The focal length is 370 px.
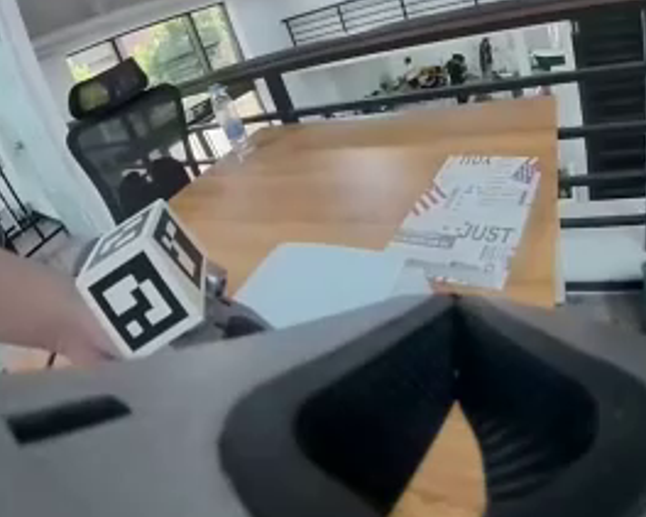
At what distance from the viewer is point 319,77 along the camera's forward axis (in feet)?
26.447

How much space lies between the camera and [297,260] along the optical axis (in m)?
0.569

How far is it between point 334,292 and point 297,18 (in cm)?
818.3

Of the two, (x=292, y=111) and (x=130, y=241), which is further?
(x=292, y=111)

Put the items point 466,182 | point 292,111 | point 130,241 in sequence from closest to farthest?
point 130,241 < point 466,182 < point 292,111

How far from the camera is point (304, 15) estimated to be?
6859 millimetres

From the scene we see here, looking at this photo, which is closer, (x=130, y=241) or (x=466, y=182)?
(x=130, y=241)

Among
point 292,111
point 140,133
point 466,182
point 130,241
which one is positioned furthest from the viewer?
point 140,133

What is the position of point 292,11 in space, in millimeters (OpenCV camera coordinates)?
(-1005, -5151, 7094)

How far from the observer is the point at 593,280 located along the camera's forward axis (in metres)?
1.061

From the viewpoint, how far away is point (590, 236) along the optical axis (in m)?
1.128

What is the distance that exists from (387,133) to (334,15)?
729.3 cm

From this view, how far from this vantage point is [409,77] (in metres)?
8.072

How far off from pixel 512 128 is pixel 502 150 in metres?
0.089

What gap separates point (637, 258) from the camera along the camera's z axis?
983 mm

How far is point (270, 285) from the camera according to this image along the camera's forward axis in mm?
570

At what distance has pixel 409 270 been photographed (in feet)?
1.516

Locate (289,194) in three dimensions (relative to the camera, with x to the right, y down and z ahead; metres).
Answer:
(-0.075, -0.137, 0.852)

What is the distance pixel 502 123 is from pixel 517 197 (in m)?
0.315

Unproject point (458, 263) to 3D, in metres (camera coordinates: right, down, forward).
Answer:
(0.164, 0.012, 0.452)

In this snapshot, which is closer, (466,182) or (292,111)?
(466,182)

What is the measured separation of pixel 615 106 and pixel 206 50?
733.1cm

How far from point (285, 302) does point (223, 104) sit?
769 millimetres
